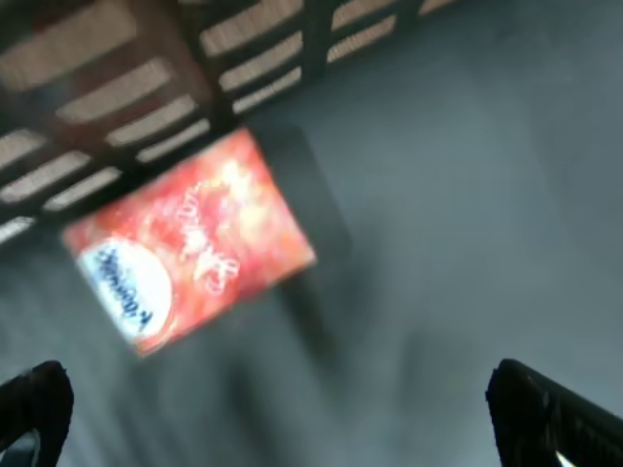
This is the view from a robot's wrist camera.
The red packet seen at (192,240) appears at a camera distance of 16.2 cm.
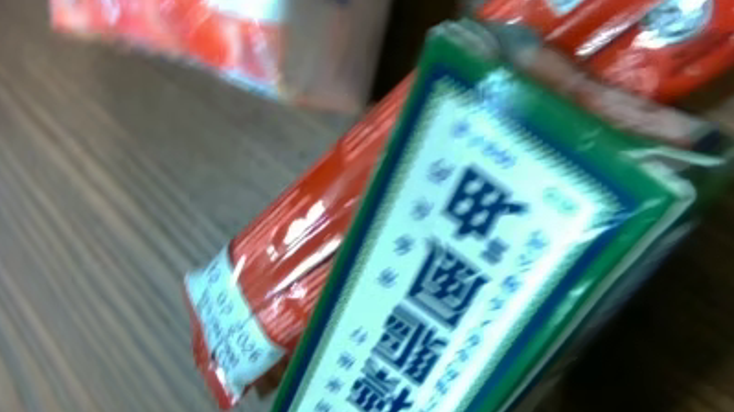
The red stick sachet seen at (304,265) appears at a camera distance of 11.6 cm.
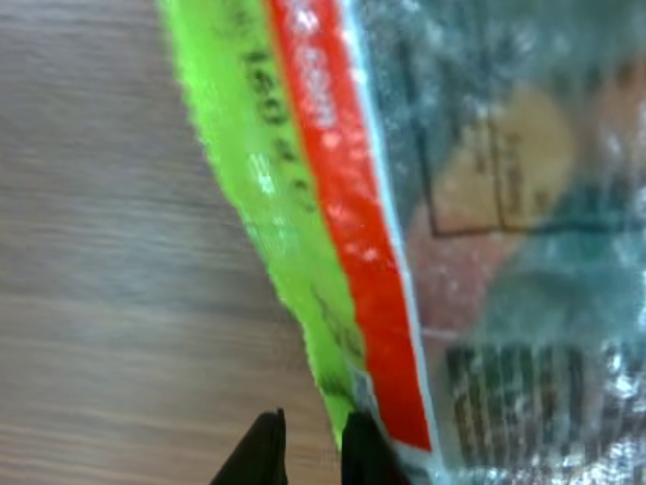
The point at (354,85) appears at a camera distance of 7.2 cm.
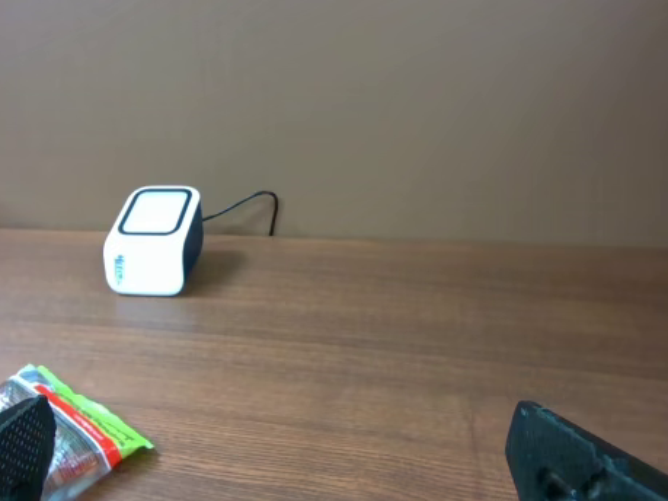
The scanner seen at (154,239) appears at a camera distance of 48.0 cm.
